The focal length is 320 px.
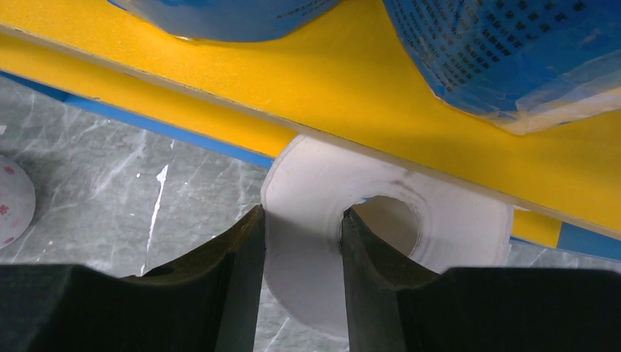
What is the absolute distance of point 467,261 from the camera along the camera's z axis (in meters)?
0.14

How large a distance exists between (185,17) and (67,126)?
358 millimetres

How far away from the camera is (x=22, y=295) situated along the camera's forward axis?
1.26 inches

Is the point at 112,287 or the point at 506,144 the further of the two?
the point at 506,144

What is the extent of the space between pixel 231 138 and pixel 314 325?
0.478ft

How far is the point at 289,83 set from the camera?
11.1cm

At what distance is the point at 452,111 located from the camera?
11.7 cm

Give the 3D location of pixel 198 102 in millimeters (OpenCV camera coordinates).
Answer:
(-87, -53, 235)

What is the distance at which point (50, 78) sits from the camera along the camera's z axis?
0.733ft

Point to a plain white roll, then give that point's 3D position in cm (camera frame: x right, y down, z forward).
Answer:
[308,198], at (-0.3, 1.1, 14.1)

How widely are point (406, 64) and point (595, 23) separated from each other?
59 millimetres

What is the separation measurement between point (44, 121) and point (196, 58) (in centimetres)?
36.1

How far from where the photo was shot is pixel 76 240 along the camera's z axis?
34.8 cm

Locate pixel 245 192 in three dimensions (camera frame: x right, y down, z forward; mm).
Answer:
(-83, 21, 375)

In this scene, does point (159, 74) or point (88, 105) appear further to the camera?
point (88, 105)

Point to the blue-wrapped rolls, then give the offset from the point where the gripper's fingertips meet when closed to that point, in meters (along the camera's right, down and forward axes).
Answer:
[506,51], offset (0.054, -0.050, -0.069)

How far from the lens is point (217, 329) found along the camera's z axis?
72 mm

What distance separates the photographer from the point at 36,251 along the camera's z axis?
1.124 ft

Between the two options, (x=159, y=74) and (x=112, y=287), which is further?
(x=159, y=74)
